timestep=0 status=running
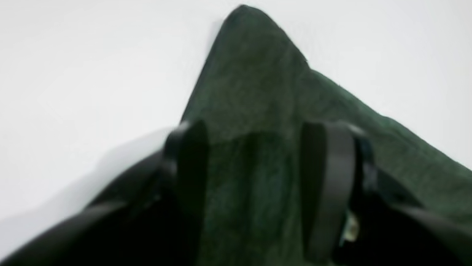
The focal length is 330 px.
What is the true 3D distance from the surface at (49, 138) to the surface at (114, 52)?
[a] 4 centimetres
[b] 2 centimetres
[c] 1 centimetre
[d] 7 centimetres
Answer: a
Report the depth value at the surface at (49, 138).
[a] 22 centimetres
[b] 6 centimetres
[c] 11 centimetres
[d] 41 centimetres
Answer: c
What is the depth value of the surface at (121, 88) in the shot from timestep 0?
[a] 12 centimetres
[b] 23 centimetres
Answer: a
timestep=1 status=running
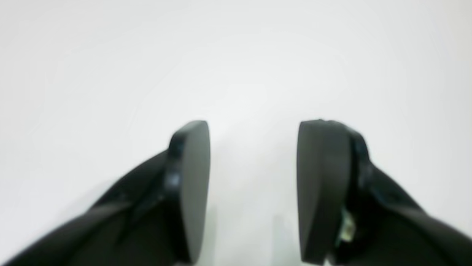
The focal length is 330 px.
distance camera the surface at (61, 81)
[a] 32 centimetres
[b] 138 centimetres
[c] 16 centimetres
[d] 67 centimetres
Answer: c
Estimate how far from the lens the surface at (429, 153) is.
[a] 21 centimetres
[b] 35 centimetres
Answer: a
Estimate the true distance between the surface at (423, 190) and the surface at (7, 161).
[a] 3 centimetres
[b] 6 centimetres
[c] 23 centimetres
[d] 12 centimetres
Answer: c
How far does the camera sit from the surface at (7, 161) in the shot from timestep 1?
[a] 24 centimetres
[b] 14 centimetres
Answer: b
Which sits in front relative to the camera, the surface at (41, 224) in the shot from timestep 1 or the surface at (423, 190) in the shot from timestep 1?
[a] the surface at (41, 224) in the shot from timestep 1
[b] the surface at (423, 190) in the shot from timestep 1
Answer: a
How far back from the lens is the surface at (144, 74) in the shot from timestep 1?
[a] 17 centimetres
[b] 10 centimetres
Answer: a
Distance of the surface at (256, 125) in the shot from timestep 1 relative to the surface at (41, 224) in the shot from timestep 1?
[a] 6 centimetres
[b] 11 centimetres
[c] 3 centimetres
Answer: b
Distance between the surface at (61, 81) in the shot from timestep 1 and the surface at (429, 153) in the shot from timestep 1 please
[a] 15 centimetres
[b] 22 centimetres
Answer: b
